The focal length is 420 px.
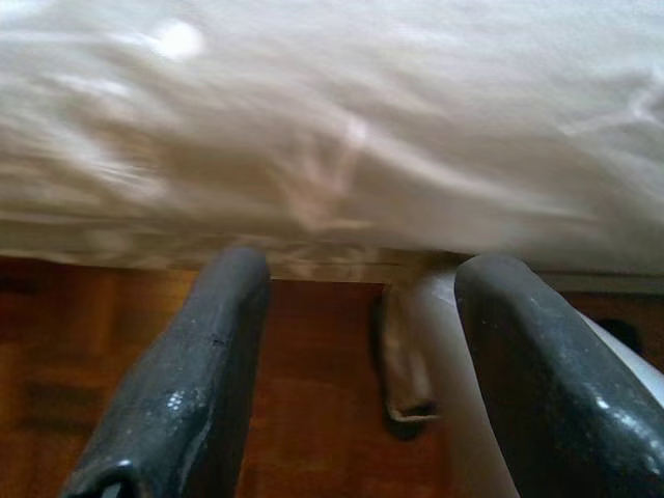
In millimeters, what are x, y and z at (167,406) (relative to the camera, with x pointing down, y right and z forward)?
(21, -21, 54)

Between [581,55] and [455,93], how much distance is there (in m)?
0.054

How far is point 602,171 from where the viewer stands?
182 mm

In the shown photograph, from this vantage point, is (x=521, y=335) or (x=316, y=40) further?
(x=316, y=40)

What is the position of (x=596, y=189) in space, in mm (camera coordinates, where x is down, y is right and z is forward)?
(-27, 121, 186)

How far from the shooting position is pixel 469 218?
20.1 cm

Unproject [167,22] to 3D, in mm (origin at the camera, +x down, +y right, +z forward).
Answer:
(-106, -76, 193)

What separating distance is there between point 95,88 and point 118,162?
0.035m

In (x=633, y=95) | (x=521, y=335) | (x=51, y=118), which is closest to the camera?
(x=521, y=335)

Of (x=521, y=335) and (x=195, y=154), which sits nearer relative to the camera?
(x=521, y=335)

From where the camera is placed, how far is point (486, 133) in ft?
0.595

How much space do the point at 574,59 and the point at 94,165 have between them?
23.0cm

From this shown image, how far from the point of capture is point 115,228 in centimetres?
24.7

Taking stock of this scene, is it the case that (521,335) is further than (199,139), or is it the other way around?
(199,139)

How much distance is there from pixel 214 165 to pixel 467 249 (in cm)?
13.5

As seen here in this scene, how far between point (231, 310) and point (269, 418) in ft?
2.082

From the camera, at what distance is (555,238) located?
203 mm

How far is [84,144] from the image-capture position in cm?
20.7

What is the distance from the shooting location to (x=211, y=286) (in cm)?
7.7

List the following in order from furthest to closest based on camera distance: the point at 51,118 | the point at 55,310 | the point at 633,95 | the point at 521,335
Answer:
the point at 55,310
the point at 51,118
the point at 633,95
the point at 521,335

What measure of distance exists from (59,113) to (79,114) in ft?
0.034

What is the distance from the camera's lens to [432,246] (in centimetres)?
22.0

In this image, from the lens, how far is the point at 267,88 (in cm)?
18.8
